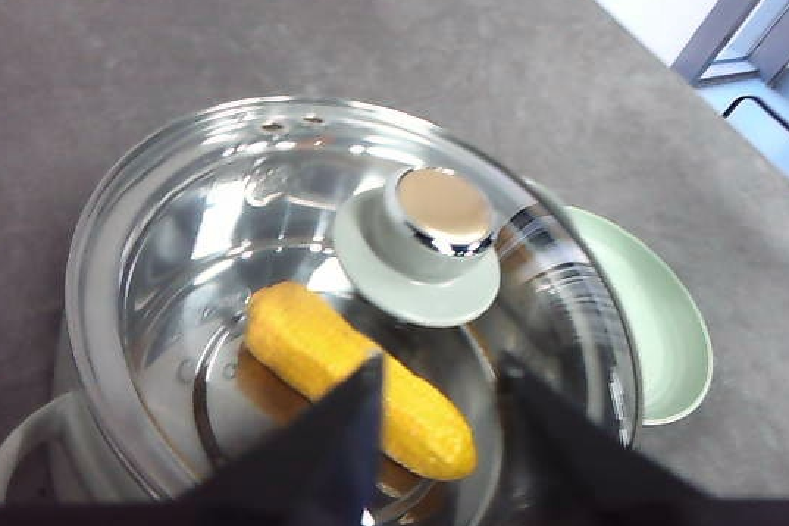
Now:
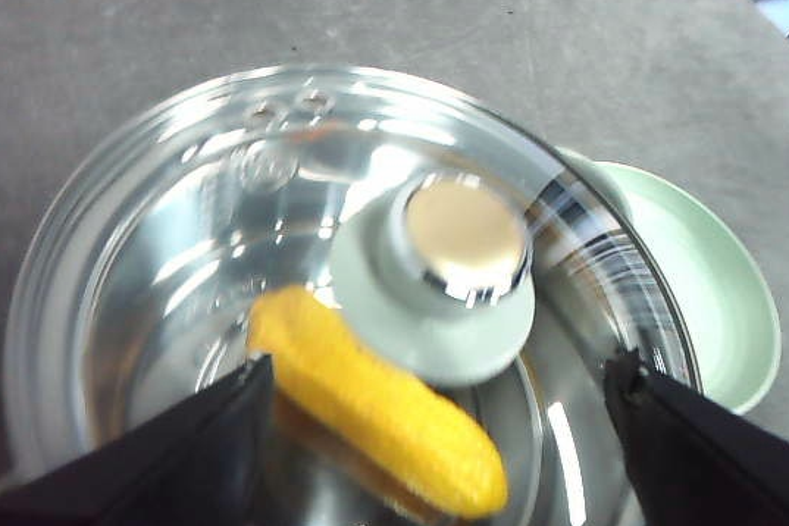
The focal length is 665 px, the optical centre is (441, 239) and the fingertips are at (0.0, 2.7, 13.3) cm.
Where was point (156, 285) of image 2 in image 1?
[176, 271]
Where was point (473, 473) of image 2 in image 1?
[447, 439]
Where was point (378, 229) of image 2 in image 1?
[373, 208]
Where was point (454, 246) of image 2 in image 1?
[436, 215]
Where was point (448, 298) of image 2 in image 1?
[434, 250]
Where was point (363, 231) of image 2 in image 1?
[361, 211]
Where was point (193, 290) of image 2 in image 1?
[205, 282]
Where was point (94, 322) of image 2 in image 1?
[130, 286]
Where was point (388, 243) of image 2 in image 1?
[384, 212]
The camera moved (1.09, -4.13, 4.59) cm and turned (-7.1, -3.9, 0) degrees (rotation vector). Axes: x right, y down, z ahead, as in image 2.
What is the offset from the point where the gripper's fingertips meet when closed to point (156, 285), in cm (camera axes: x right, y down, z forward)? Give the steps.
Match in image 1: (176, 271)
Lens distortion: small
With the camera's turn undone = (176, 271) rotated by (7.1, 3.9, 0) degrees = (227, 189)
Shift in y = 189 - 285 = -96 px
Pixels from centre = 189 - 239 = -50 px
Depth = (focal length * move down - pixels from centre * move ahead) / shift = (665 * (-4.13) - (-50) * 4.59) / (-96) = (-2746.45 - (-229.5)) / (-96) = -2516.95 / (-96) = 26.2 cm
Right of the camera = (x - centre x) * depth / focal length = (156 - 441) * 26.2 / 665 = -11.2 cm
Down from the camera = (y - centre y) * depth / focal length = (285 - 239) * 26.2 / 665 = 1.8 cm
From the fingertips = (right, down, depth) - fingertips = (-11.2, 1.8, 26.2) - (0.0, 2.7, 13.3) = (-11.2, -0.9, 12.9) cm
If I closed now, would that point be between the fingertips? no
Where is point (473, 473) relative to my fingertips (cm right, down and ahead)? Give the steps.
Match in image 1: (447, 439)
Lens distortion: small
With the camera's turn undone = (447, 439) rotated by (7.1, 3.9, 0) degrees = (492, 352)
Shift in y = 352 - 473 = -121 px
Pixels from centre = 352 - 239 = 113 px
Depth = (focal length * move down - pixels from centre * move ahead) / shift = (665 * (-4.13) - 113 * 4.59) / (-121) = (-2746.45 - 518.67) / (-121) = -3265.12 / (-121) = 27.0 cm
Right of the camera = (x - centre x) * depth / focal length = (473 - 441) * 27.0 / 665 = 1.3 cm
Down from the camera = (y - centre y) * depth / focal length = (473 - 239) * 27.0 / 665 = 9.5 cm
From the fingertips = (right, down, depth) - fingertips = (1.3, 9.5, 27.0) - (0.0, 2.7, 13.3) = (1.3, 6.8, 13.7) cm
If I closed now, would that point be between the fingertips? no
